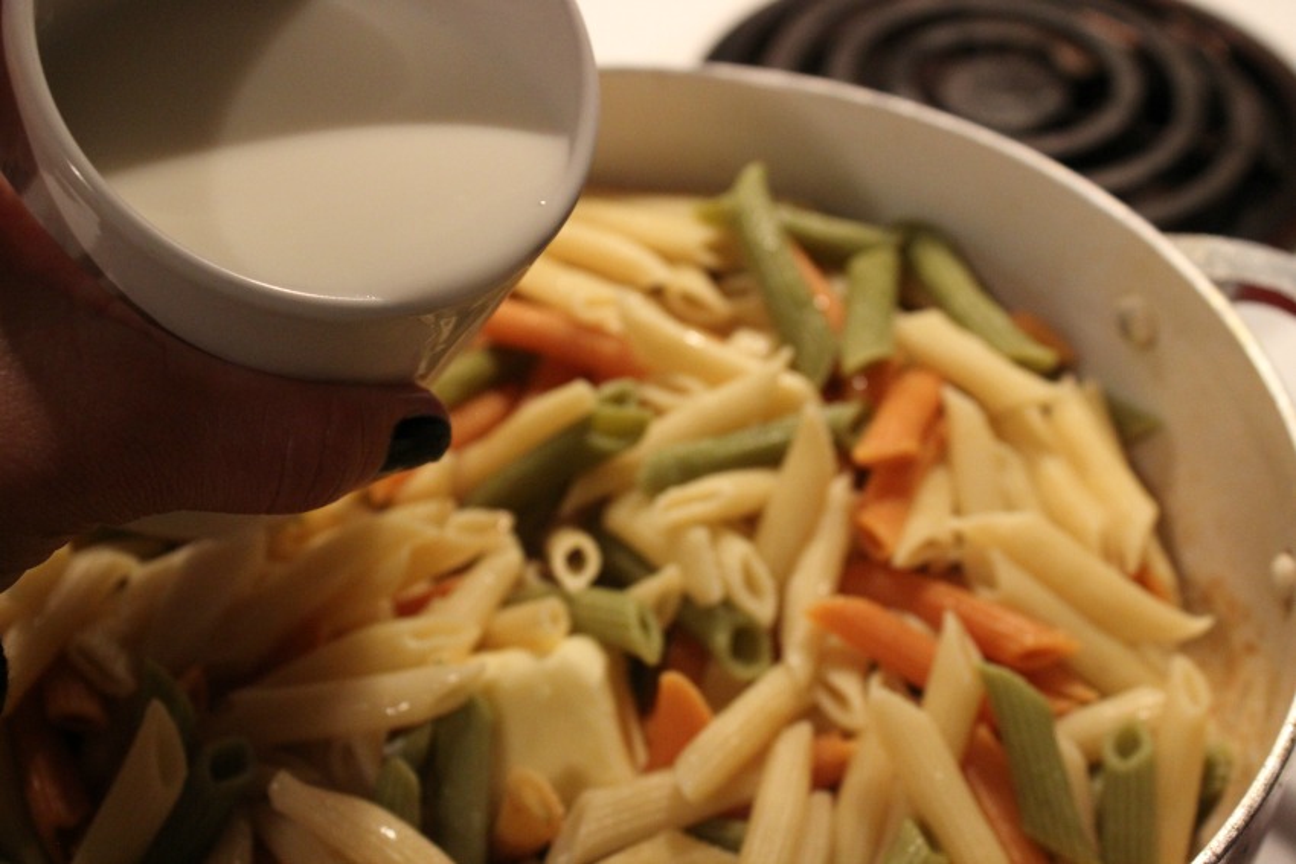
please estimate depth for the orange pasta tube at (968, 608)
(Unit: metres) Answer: approximately 0.396 m
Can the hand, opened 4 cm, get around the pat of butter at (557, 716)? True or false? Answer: true
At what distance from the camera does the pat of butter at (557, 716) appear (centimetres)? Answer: approximately 37.8 cm
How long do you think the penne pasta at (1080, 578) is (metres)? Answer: approximately 0.051 m
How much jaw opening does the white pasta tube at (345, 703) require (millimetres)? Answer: approximately 10 mm
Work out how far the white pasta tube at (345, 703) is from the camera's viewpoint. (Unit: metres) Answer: approximately 0.372 m
